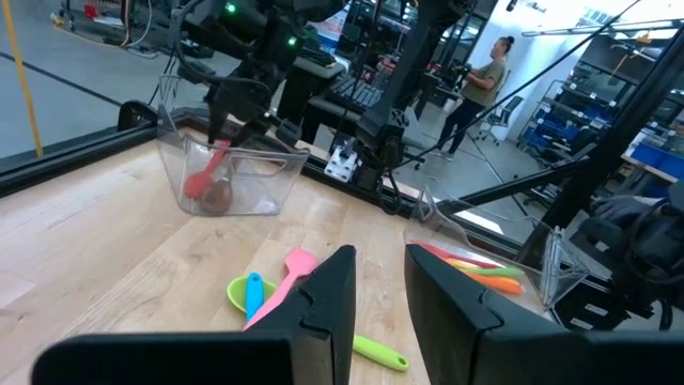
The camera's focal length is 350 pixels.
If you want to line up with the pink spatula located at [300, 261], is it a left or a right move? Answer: left
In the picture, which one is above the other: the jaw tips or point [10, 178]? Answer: point [10, 178]
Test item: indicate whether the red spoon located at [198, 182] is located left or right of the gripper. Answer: left
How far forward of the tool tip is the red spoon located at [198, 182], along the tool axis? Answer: 30.9 centimetres
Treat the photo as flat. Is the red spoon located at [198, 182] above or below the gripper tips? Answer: above
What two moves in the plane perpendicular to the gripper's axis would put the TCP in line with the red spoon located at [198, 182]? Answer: left: 19.2 centimetres, down: 7.4 centimetres
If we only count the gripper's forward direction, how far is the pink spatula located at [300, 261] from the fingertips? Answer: 28.6 centimetres
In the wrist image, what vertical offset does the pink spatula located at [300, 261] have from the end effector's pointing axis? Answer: down: 17.1 centimetres
